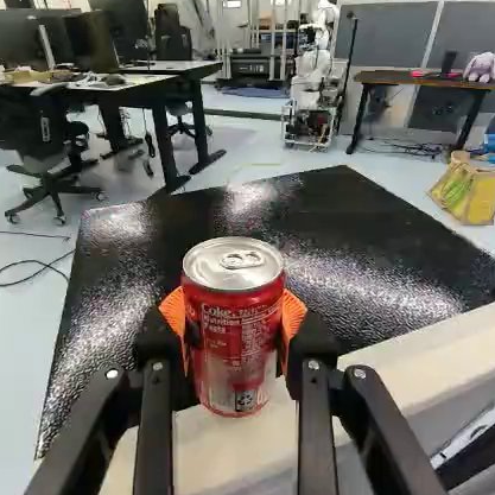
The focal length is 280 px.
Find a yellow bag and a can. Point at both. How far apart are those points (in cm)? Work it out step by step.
Yellow bag: pixel (467, 191), depth ~ 175.8 cm
Can: pixel (232, 280), depth ~ 14.7 cm
Offset across the image ~ 151.3 cm
Depth offset = 175.8 - 14.7 = 161.1 cm
Total distance = sqrt(offset across the image**2 + depth offset**2) = sqrt(151.3**2 + 161.1**2) = 221.0 cm
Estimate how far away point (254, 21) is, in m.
5.566
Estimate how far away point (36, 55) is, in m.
1.977
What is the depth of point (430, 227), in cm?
36.9
